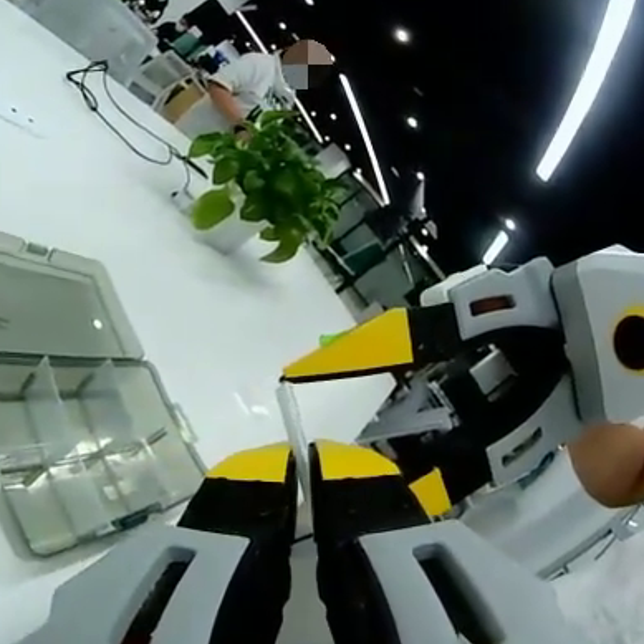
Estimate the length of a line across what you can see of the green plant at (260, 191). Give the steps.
True size ≈ 26.2 cm
Opposite edges: (193, 216), (319, 171)
Size in the image = √((319 − 193)² + (216 − 171)²) = 134 px
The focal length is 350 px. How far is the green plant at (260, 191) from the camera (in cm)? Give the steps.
Distance from the camera = focal length × true size / size in the image = 350 × 26.2 / 134 = 68.4 cm
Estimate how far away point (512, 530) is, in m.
1.451
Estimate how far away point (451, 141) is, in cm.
385.3
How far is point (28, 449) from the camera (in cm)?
15.5
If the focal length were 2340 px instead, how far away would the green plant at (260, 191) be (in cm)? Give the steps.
Distance from the camera = focal length × true size / size in the image = 2340 × 26.2 / 134 = 457.5 cm
